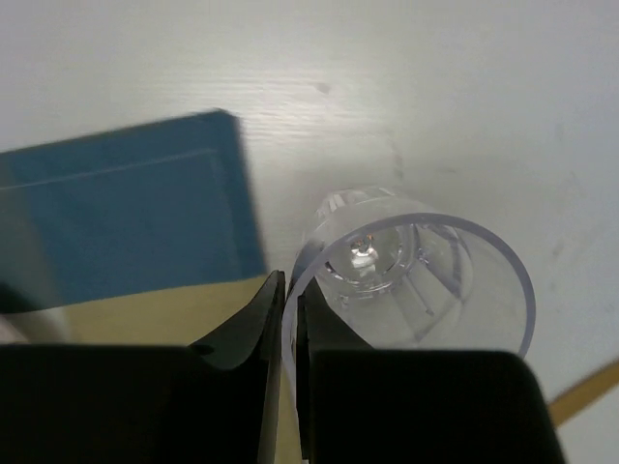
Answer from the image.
The z-distance from the camera to the spot at pixel (528,392) is 1.2 inches.
The estimated depth of the spot at pixel (37,89) from the camera is 9.5 inches.
In this photo, of the spot at pixel (399,88) and the spot at pixel (582,372), the more distant one is the spot at pixel (582,372).
